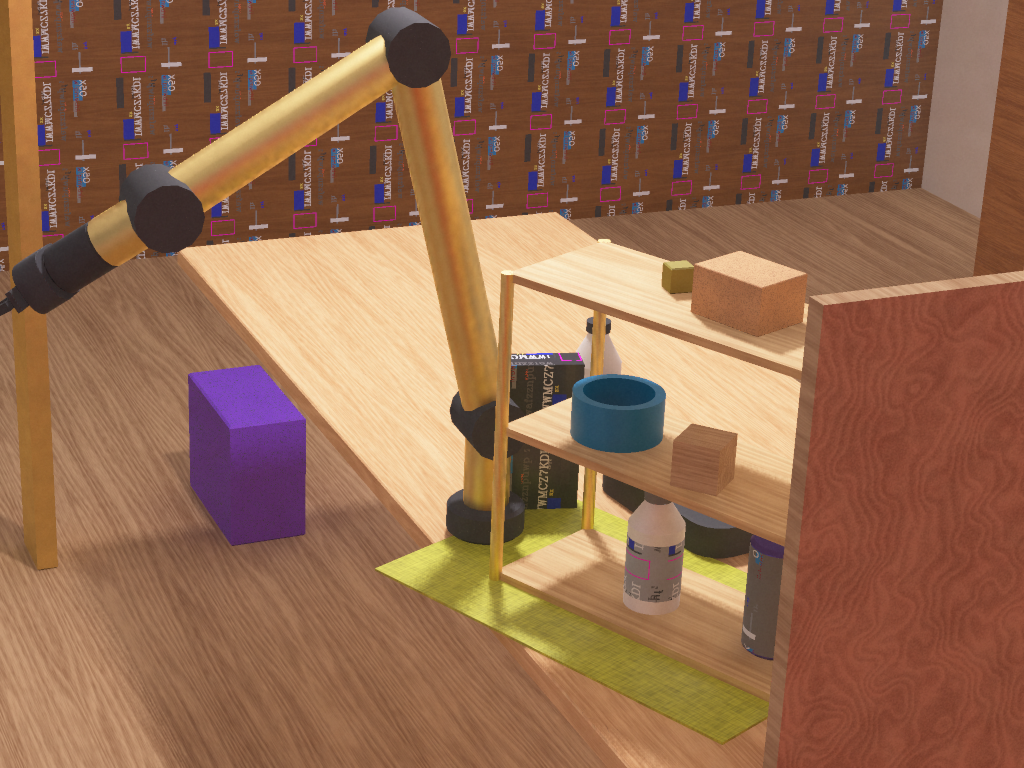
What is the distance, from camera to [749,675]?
209.7 cm

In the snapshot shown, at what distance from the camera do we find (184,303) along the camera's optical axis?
4.96m

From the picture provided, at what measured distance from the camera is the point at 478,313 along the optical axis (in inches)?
89.15

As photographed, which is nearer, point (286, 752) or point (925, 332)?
point (925, 332)

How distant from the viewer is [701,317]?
6.744 ft

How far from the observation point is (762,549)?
2.09 m

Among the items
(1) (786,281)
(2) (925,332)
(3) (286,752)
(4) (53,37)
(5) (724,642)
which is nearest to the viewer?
(2) (925,332)

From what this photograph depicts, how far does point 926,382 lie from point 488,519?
843 mm

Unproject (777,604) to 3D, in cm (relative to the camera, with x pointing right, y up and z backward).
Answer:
(26.4, -21.9, -209.8)

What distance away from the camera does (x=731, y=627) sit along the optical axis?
2.19 metres

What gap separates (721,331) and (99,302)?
10.331 ft

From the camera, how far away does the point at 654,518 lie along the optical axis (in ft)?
7.13

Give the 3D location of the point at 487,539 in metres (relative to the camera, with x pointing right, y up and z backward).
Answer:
(-0.027, -0.174, -2.354)

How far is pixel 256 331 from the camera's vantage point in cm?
295.3

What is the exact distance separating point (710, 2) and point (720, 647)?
369.1 centimetres

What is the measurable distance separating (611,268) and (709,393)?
0.66 metres

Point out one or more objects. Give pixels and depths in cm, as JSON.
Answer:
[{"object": "box", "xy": [748, 293], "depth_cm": 200.5}, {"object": "block", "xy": [677, 277], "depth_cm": 210.8}]

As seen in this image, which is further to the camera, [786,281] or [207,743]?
[207,743]
